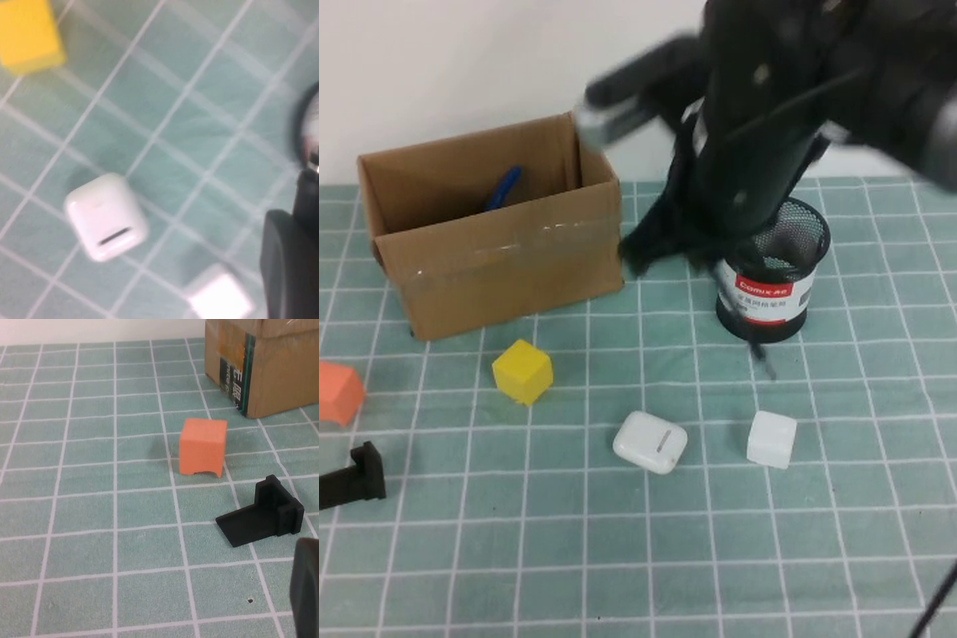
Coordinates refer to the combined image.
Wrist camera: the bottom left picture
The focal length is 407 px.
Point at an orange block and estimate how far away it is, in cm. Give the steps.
Location: (204, 445)
Endpoints: (200, 473), (204, 418)
Apparent size = sqrt((204 - 200)^2 + (473 - 418)^2) = 55 px
Physical size ≈ 4.6 cm
Distance = focal length * physical size / apparent size = 407 * 4.6 / 55 = 34.0 cm
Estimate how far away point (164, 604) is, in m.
0.26
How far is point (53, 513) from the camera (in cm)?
32.2
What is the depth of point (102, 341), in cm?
57.0
